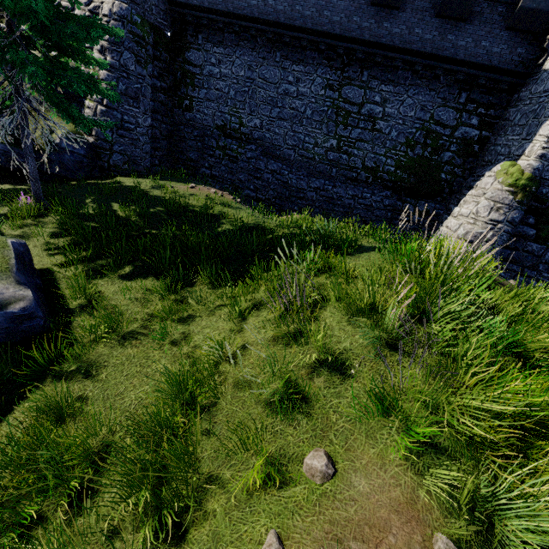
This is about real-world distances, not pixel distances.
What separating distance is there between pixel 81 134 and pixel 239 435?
17.3 meters

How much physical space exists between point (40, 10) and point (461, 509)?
11.8m

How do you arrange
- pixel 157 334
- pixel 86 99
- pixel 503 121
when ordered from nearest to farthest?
pixel 157 334 → pixel 503 121 → pixel 86 99

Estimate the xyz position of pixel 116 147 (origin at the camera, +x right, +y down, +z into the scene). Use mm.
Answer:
(-8455, -6805, 14664)

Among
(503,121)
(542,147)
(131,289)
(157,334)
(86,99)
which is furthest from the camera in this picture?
(86,99)

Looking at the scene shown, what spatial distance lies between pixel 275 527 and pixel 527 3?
19.1m

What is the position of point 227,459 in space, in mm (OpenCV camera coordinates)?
(-619, 2448, 3635)

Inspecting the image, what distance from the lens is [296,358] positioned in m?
4.10

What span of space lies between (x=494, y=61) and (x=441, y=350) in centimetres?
1576

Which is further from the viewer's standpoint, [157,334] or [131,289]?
[131,289]

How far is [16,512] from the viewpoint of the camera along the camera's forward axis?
10.9ft

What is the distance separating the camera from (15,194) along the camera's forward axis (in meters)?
10.6

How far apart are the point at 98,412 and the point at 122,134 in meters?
15.0

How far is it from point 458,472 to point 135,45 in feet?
65.5

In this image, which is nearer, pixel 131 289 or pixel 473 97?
pixel 131 289

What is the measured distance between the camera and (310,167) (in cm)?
1728

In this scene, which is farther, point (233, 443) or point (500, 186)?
point (500, 186)

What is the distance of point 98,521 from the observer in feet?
10.3

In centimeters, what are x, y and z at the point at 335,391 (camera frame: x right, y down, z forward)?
(87, 165, 387)

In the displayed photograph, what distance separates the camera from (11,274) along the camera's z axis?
5453 mm

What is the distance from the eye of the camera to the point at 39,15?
675 centimetres

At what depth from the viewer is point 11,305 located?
506 cm

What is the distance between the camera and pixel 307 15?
14.0 m
